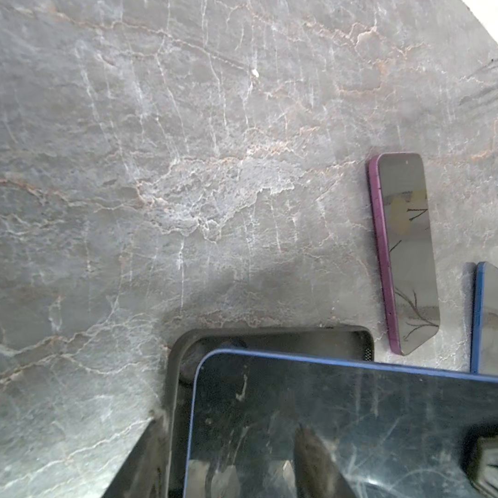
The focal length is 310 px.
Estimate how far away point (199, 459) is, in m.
0.125
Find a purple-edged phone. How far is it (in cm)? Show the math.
Position in the image: (398, 192)
Endpoints: (393, 152), (417, 346)
Size in the image = √((417 − 393)² + (346 − 152)²) = 195 px
Physical size ≈ 14.6 cm
Depth = focal length × physical size / size in the image = 310 × 14.6 / 195 = 23.2 cm
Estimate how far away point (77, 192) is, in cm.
12.2
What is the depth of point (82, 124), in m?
0.124
